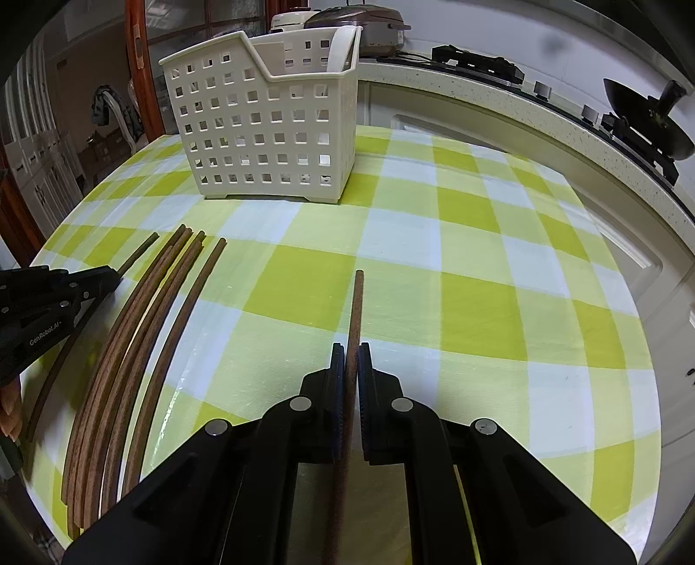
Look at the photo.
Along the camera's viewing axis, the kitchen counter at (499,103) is 11.6in out.
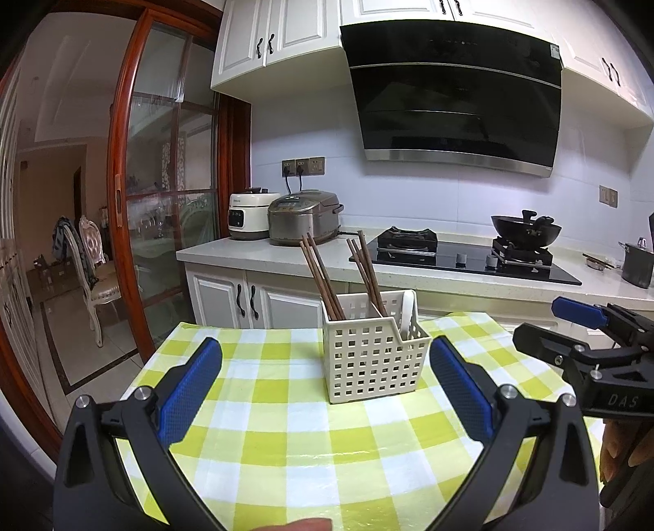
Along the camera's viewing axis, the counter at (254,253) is 35.6in out.
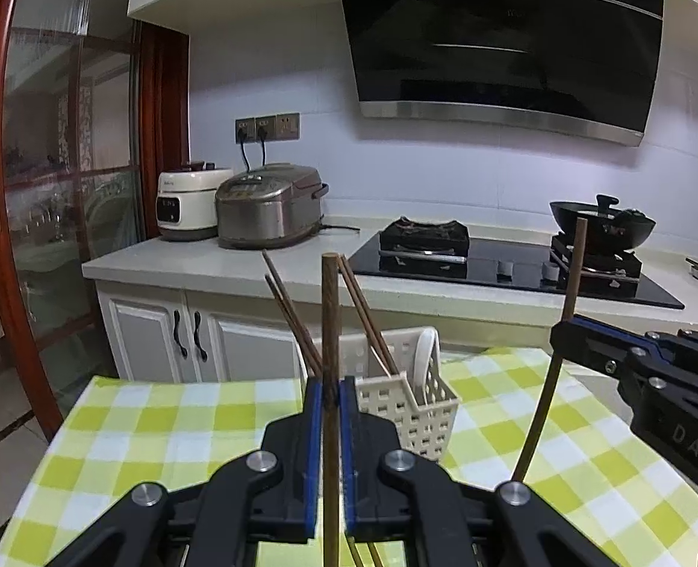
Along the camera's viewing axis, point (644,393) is 3.5in out.
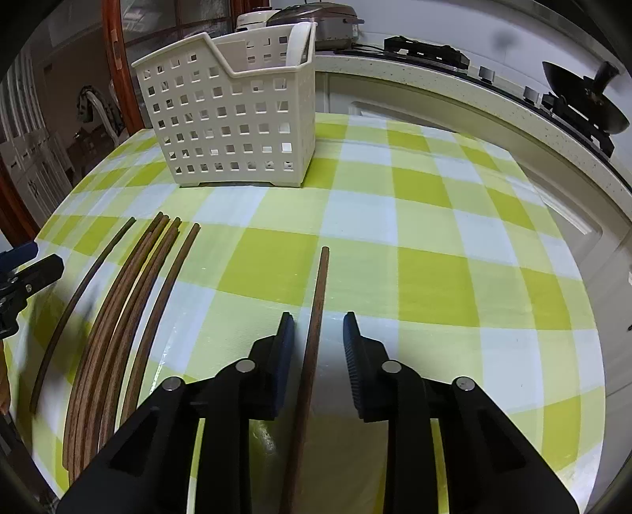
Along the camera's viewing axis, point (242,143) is 7.1in out.
